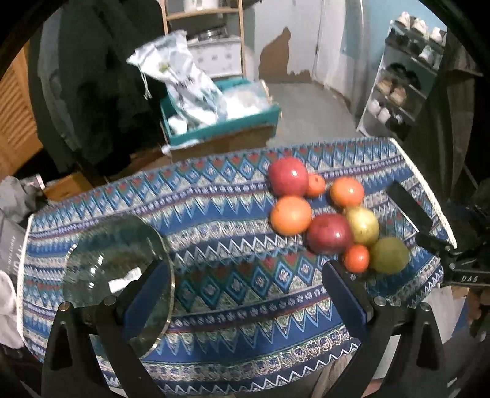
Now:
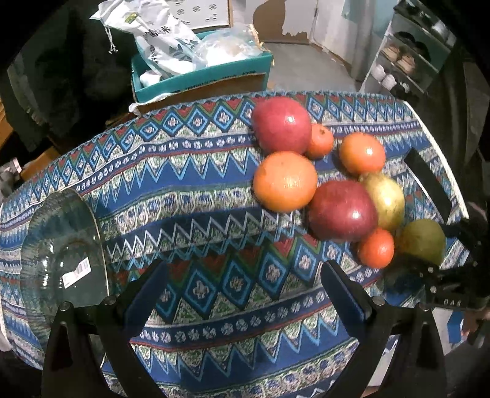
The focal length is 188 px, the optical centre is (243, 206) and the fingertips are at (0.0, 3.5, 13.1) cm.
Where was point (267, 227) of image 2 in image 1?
[279, 245]
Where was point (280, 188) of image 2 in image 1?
[287, 220]
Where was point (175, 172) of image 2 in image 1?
[216, 208]
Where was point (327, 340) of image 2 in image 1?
[324, 324]
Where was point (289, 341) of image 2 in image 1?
[297, 323]
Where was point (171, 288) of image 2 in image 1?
[215, 284]
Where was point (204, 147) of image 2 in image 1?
[235, 191]
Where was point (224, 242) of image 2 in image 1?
[252, 255]
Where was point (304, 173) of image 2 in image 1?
[303, 210]
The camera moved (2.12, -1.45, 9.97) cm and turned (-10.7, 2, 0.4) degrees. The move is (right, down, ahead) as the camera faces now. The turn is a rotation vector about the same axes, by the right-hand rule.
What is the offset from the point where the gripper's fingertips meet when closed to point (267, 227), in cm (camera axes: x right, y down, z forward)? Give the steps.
Match in image 1: (279, 245)
Lens distortion: too large to triangulate
Estimated depth ≈ 19.0 cm
Right of the camera = (x - centre x) × depth / focal length = (267 - 243) × 19.0 / 188 = 2.4 cm
Down from the camera = (y - centre y) × depth / focal length = (227 - 206) × 19.0 / 188 = 2.1 cm
From the fingertips = (right, down, depth) - fingertips = (2.4, 2.1, 19.0) - (0.0, 3.5, 13.1) = (2.4, -1.4, 5.9) cm
Between the fingers? no
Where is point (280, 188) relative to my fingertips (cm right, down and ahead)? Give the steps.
Match in image 1: (287, 220)
Lens distortion: small
Corrected for the turn = (287, 220) rotated by (10.7, -2, -0.4) degrees = (280, 185)
Parallax in y = 185 - 188 = -3 px, too small to triangulate
Estimated depth ≈ 16.4 cm
Right of the camera = (x - centre x) × depth / focal length = (280 - 243) × 16.4 / 188 = 3.2 cm
Down from the camera = (y - centre y) × depth / focal length = (188 - 206) × 16.4 / 188 = -1.6 cm
From the fingertips = (right, down, depth) - fingertips = (3.2, -1.6, 16.4) - (0.0, 3.5, 13.1) = (3.2, -5.1, 3.3) cm
Between the fingers? no
